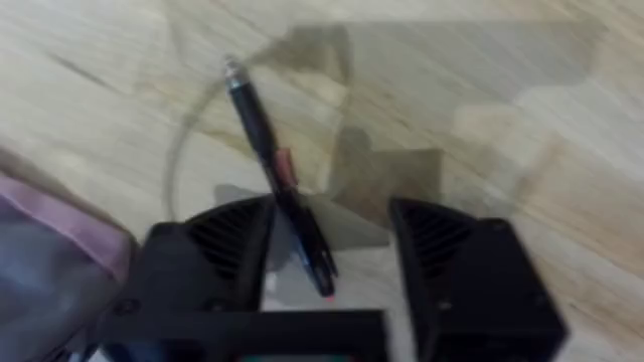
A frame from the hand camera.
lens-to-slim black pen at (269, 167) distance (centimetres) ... 19.7
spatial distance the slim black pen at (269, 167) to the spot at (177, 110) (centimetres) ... 5.7
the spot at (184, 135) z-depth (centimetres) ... 19.8
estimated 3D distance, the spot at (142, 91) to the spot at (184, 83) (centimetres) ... 2.3
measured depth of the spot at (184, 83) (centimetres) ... 19.1
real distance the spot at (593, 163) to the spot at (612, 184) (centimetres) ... 1.7
